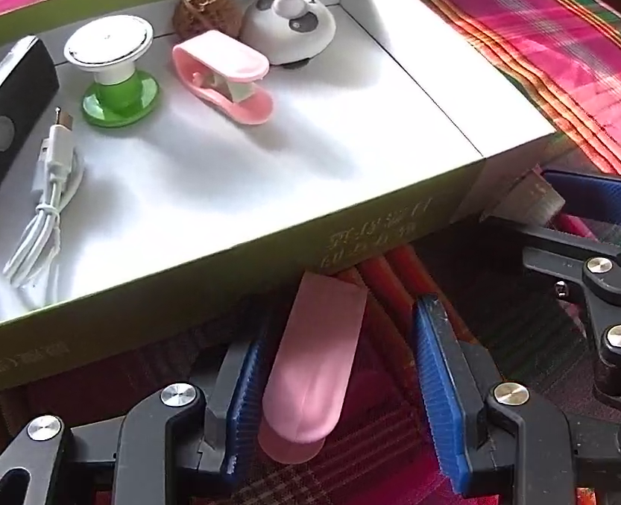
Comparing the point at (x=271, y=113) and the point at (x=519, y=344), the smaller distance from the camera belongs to the point at (x=519, y=344).
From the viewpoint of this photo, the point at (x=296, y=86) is 0.181m away.
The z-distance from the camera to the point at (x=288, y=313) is 0.120m.
